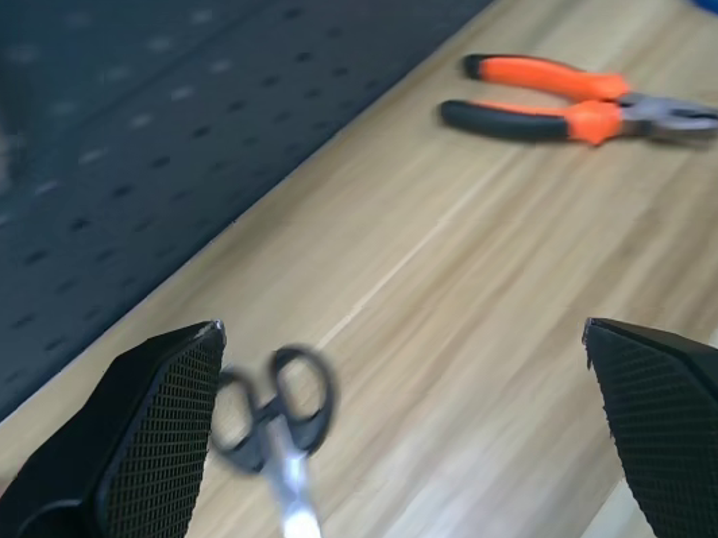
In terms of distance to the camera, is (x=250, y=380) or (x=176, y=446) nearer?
(x=176, y=446)

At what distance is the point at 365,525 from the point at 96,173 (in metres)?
0.188

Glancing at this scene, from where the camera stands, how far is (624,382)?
90 millimetres

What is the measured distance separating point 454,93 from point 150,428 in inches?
12.58

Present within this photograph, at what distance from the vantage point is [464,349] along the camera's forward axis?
9.76 inches

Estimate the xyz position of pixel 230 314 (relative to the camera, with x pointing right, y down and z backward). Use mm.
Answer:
(-66, 24, -275)

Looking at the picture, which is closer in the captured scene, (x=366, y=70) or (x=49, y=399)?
(x=49, y=399)

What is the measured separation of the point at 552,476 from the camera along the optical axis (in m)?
0.212

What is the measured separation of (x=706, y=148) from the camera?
0.294m

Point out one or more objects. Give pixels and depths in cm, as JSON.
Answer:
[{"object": "scissors", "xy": [274, 428], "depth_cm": 23.7}]

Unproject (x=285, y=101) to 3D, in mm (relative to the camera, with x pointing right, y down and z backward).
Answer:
(-40, -92, -295)

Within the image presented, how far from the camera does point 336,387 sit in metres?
0.246

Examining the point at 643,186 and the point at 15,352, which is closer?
the point at 15,352

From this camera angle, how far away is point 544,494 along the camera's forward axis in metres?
0.209

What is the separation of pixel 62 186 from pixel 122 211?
0.105ft

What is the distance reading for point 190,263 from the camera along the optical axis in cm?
29.6

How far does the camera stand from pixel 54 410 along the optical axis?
0.259 m

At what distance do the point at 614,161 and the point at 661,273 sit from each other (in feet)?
0.245
